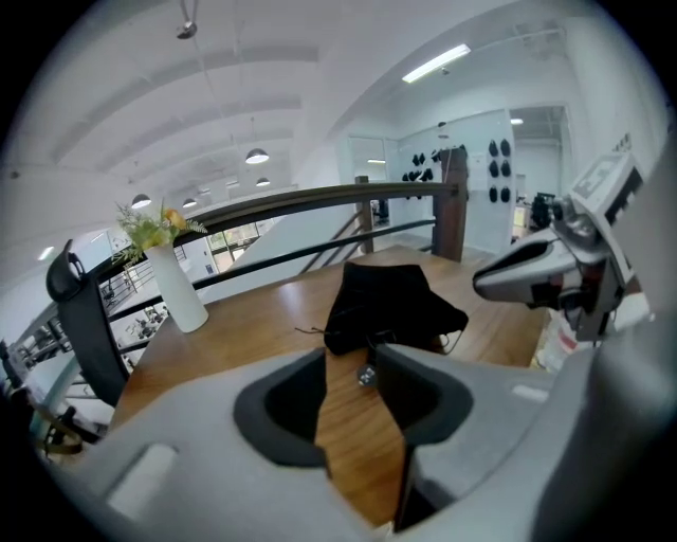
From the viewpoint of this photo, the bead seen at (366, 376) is 0.19 metres away.
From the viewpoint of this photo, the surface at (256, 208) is 0.48 metres away.
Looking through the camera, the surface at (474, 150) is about 1.92 metres away.
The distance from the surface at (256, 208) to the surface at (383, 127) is 4.05 metres.
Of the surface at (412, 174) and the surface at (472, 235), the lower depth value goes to the surface at (472, 235).
